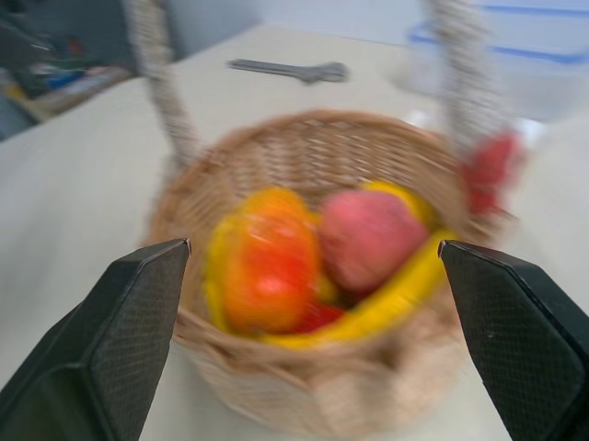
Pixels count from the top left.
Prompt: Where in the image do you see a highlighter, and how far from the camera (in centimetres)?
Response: not found

Prompt: Relative to the camera, is the mango farther off than point <364, 141>? Yes or no?
Response: no

Prompt: What is the distance between the camera and point <252, 289>? Report lengths in centimetres. Number only.
Response: 17.7

